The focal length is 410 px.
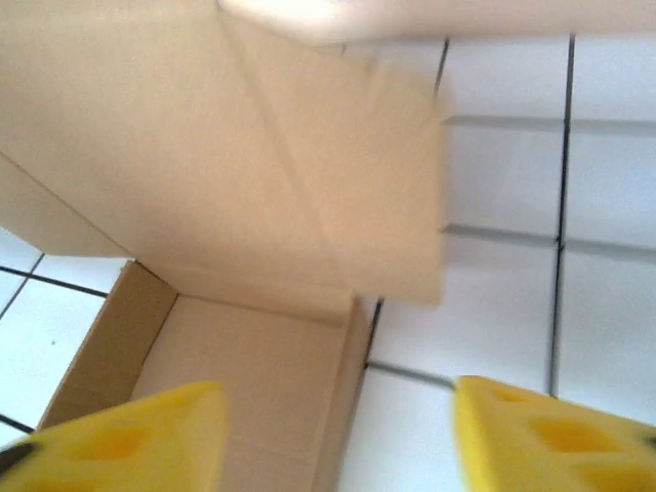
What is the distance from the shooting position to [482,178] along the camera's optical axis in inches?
11.21

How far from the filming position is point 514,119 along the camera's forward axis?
0.304 metres

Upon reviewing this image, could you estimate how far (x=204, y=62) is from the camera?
0.112m

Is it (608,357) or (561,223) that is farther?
(561,223)

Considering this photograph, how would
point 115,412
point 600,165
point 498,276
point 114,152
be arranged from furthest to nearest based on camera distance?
point 600,165 > point 498,276 > point 114,152 > point 115,412

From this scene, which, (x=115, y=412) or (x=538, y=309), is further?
(x=538, y=309)

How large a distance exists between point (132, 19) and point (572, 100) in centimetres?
30.8

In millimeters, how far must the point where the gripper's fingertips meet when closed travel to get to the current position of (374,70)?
78

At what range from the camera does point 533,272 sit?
0.800ft

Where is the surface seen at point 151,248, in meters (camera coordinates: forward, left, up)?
(0.237, 0.104, 0.001)

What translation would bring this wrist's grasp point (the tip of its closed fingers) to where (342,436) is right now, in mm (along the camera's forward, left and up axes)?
(124, -6, -66)

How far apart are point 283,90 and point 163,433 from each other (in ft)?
0.288

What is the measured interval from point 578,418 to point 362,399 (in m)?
0.173

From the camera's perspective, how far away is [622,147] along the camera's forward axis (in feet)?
0.890

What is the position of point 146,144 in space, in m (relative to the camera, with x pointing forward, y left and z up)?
(0.152, 0.069, 0.040)

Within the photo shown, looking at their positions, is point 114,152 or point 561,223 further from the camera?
point 561,223

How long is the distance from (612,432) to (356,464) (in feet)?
0.580

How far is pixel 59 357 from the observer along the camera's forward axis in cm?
29.4

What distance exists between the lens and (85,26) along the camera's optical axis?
115 mm

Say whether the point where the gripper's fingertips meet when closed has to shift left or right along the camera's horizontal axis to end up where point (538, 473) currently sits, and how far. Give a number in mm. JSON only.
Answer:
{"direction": "right", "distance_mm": 28}

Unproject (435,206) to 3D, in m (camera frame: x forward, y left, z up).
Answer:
(0.129, -0.034, 0.014)

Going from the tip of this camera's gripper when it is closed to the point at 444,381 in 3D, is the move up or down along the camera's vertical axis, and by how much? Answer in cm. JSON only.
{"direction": "down", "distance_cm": 3.9}

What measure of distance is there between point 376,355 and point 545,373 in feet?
0.301

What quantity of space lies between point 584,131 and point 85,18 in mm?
304

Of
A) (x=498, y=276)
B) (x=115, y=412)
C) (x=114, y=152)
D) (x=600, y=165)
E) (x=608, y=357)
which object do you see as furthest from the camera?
(x=600, y=165)

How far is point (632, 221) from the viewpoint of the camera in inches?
9.63

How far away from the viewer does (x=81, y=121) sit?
15.3 centimetres
